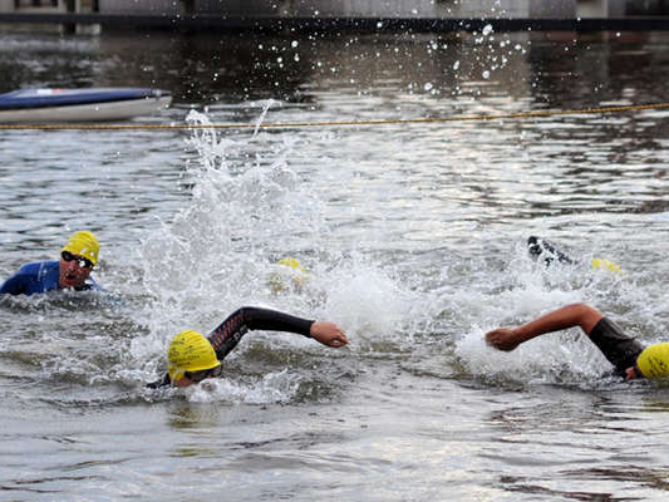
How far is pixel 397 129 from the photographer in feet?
98.3

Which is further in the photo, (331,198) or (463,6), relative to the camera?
(463,6)

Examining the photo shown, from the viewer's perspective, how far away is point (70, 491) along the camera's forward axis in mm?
8678

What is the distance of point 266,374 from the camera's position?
11782 millimetres

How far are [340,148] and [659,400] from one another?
16.8 m

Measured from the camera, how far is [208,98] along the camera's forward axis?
38114mm

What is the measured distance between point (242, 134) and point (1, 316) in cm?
1522

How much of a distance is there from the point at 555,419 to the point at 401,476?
1.78 metres

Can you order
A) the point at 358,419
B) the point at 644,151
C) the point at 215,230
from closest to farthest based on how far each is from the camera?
the point at 358,419
the point at 215,230
the point at 644,151

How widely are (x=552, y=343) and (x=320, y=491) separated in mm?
4082

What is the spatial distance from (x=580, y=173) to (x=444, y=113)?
9.40 metres

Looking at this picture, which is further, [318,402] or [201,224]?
[201,224]

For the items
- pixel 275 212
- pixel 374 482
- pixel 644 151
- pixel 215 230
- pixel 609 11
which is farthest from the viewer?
pixel 609 11

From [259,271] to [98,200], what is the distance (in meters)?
6.95

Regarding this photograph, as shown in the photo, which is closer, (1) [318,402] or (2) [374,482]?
(2) [374,482]

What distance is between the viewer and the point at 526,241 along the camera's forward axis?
17413mm

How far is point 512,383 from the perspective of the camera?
37.6ft

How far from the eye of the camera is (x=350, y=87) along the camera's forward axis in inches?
1616

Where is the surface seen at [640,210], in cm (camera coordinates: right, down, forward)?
(427, -57, 1978)

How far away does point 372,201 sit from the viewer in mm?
20986

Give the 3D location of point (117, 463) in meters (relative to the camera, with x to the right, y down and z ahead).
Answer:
(-1.40, 1.37, 9.30)

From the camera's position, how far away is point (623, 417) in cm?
1029

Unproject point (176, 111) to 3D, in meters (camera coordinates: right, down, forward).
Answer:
(-3.80, -3.37, 34.67)
